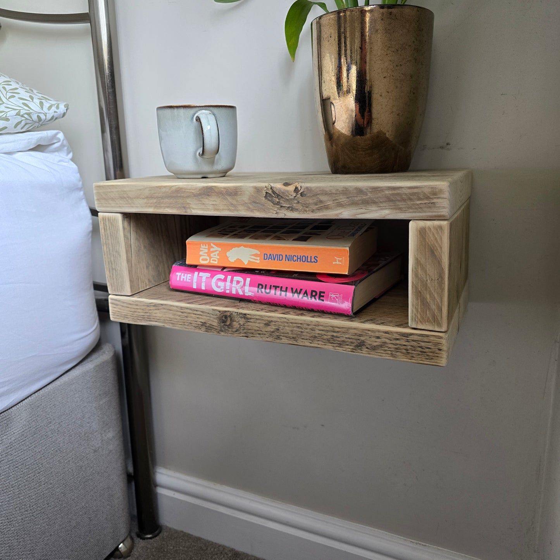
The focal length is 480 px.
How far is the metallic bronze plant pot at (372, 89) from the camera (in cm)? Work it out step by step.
Opposite edges: (372, 5), (372, 173)
Actual size ≈ 19.6 cm
Size in the image = 173 − 5 = 168 px
Depth = focal length × actual size / size in the image = 480 × 19.6 / 168 = 56.0 cm
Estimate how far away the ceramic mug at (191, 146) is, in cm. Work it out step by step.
Opposite edges: (159, 140), (237, 140)
Actual size ≈ 10.0 cm
Size in the image = 237 − 159 = 78 px
Depth = focal length × actual size / size in the image = 480 × 10.0 / 78 = 61.5 cm
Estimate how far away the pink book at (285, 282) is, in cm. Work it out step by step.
Opposite edges: (170, 286), (401, 276)
Actual size ≈ 27.8 cm
Size in the image = √((401 − 170)² + (286 − 276)²) = 231 px
Depth = focal length × actual size / size in the image = 480 × 27.8 / 231 = 57.8 cm
